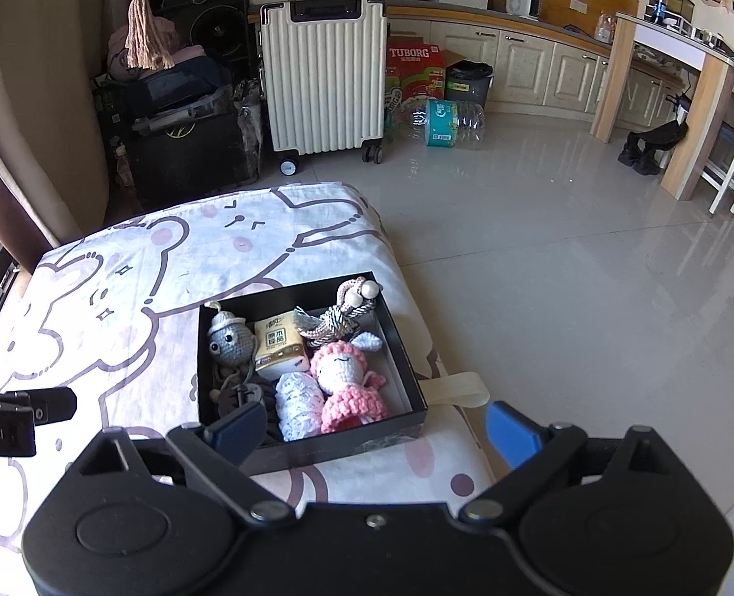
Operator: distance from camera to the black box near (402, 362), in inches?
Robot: 13.4 inches
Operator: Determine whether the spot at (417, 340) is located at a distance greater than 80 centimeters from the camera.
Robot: no
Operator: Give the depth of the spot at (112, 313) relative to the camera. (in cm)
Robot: 45.1 centimeters
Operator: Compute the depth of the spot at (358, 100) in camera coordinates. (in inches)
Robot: 37.7 inches
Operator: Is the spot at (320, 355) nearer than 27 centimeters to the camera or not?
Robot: no
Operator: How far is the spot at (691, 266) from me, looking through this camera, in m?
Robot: 0.828 meters
